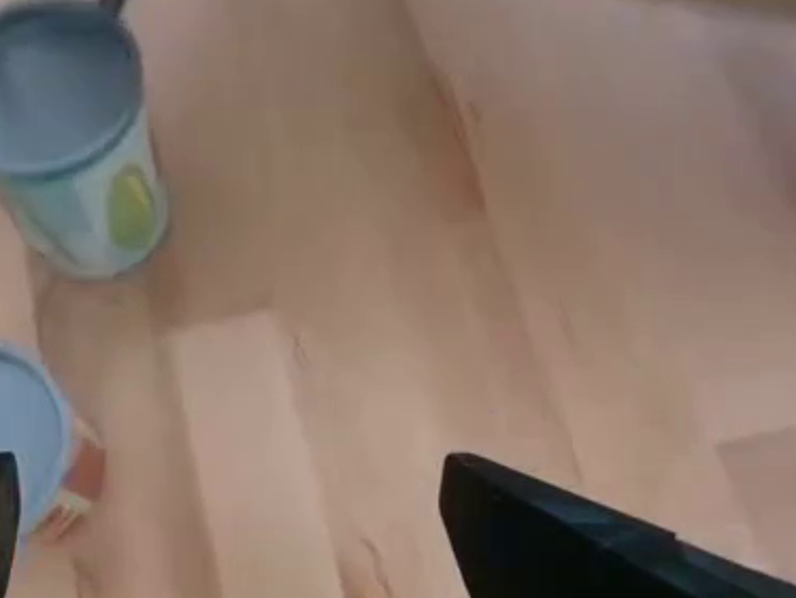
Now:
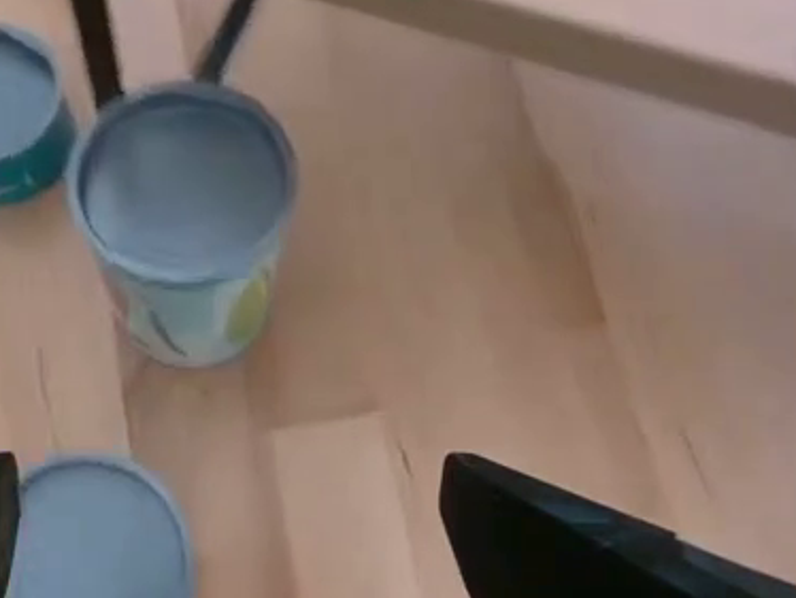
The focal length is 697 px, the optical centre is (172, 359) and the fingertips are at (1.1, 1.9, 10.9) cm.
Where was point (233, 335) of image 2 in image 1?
[120, 238]
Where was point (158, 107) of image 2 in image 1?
[16, 23]
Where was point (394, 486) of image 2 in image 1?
[287, 376]
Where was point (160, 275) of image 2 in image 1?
[21, 169]
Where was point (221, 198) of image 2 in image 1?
[81, 99]
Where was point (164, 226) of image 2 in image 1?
[33, 130]
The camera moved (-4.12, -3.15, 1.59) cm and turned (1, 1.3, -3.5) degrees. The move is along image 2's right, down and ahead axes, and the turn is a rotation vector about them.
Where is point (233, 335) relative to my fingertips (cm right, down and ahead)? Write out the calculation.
Match in image 1: (120, 238)
Lens distortion: small
With the camera's turn undone = (120, 238) rotated by (-1, -1.3, 3.5) degrees = (111, 247)
Parallax in x = 111 − 233 = -122 px
Pixels from centre = 111 − 172 = -61 px
Depth = (focal length × move right − pixels from centre × move ahead) ÷ parallax = (697 × (-4.12) − (-61) × 1.59) ÷ (-122) = (-2871.64 − (-96.99)) ÷ (-122) = -2774.65 ÷ (-122) = 22.7 cm
Right of the camera = (x − centre x) × depth ÷ focal length = (233 − 172) × 22.7 ÷ 697 = 2.0 cm
Down from the camera = (y − centre y) × depth ÷ focal length = (335 − 359) × 22.7 ÷ 697 = -0.8 cm
From the fingertips = (right, down, depth) − fingertips = (2.0, -0.8, 22.7) − (1.1, 1.9, 10.9) = (0.9, -2.7, 11.8) cm
Would the fingertips close on that exact spot? no
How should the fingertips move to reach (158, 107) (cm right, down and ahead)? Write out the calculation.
Match in image 1: (16, 23)
Lens distortion: small
With the camera's turn undone = (16, 23) rotated by (-1, -1.3, 3.5) degrees = (21, 27)
Parallax in x = 21 − 158 = -137 px
Pixels from centre = 21 − 172 = -151 px
Depth = (focal length × move right − pixels from centre × move ahead) ÷ parallax = (697 × (-4.12) − (-151) × 1.59) ÷ (-137) = (-2871.64 − (-240.09)) ÷ (-137) = -2631.55 ÷ (-137) = 19.2 cm
Right of the camera = (x − centre x) × depth ÷ focal length = (158 − 172) × 19.2 ÷ 697 = -0.4 cm
Down from the camera = (y − centre y) × depth ÷ focal length = (107 − 359) × 19.2 ÷ 697 = -6.9 cm
From the fingertips = (right, down, depth) − fingertips = (-0.4, -6.9, 19.2) − (1.1, 1.9, 10.9) = (-1.5, -8.8, 8.3) cm
Would the fingertips close on that exact spot? no
